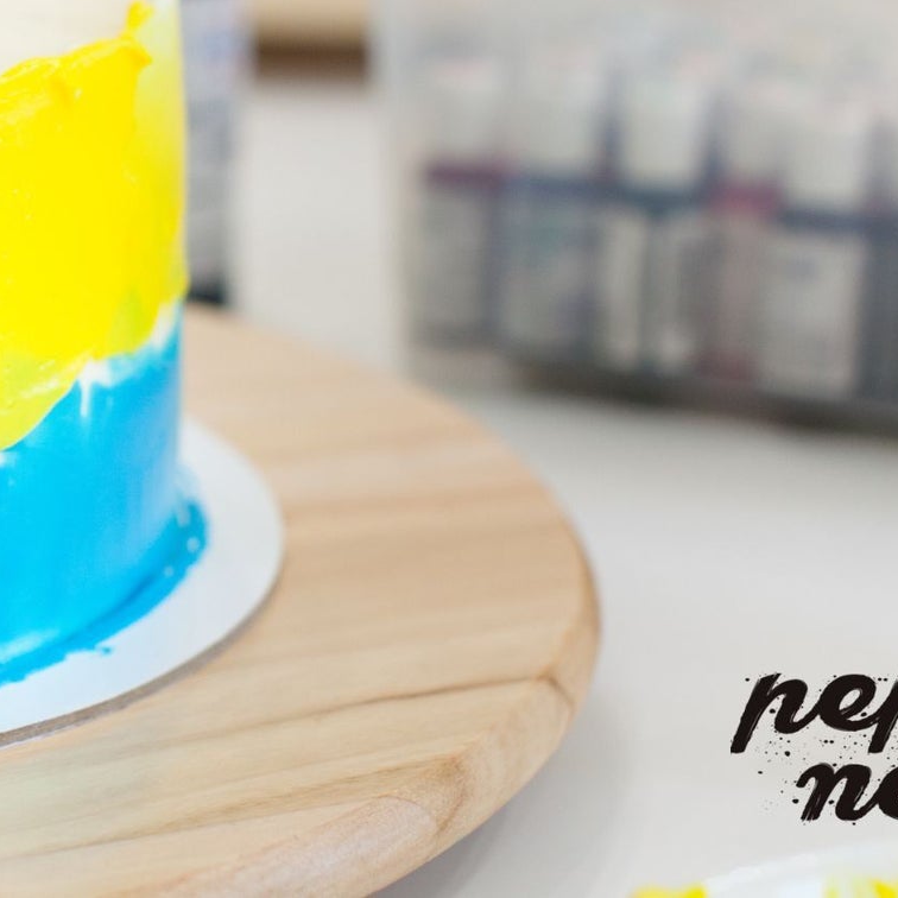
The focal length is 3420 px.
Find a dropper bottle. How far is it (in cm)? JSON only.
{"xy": [551, 207], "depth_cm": 79.7}
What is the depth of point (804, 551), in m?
0.722
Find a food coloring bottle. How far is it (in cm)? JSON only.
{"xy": [207, 14], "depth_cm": 82.1}
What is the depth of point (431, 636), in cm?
63.0
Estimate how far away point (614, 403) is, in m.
0.814
